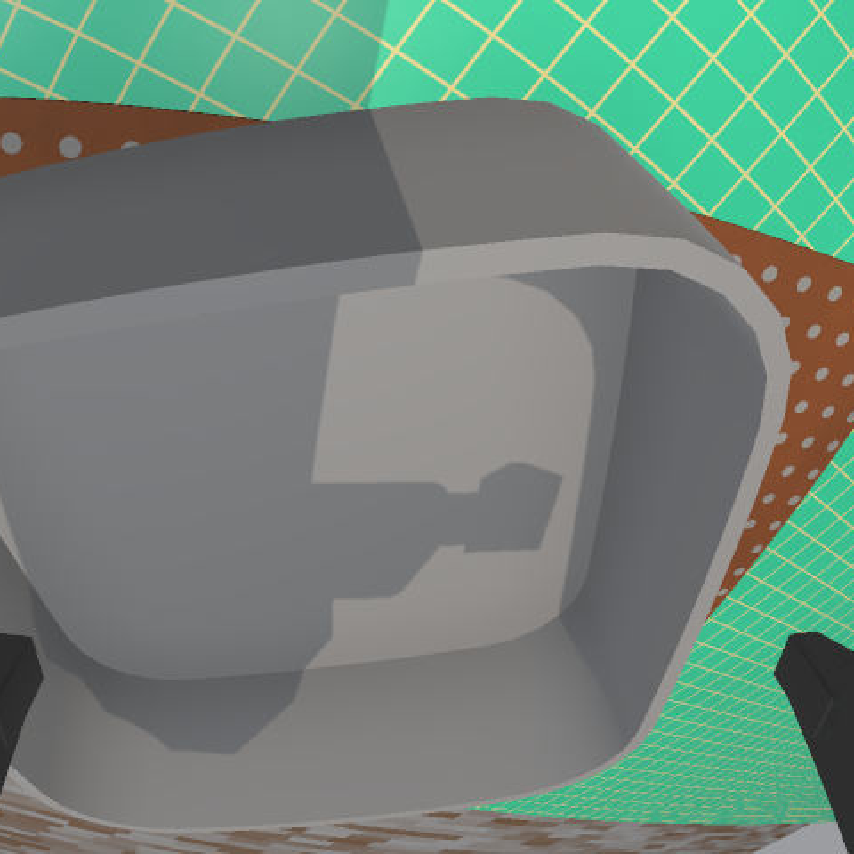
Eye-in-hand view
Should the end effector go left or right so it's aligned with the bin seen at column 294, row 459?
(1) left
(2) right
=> (1) left
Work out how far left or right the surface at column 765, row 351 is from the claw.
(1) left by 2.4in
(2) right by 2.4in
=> (2) right by 2.4in
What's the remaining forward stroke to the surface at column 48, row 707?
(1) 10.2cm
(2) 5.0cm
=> (1) 10.2cm
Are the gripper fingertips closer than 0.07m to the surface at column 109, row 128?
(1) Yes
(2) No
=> (2) No
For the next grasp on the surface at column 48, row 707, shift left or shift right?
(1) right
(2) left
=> (2) left
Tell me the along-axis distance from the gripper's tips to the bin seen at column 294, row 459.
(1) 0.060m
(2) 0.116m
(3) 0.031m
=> (2) 0.116m
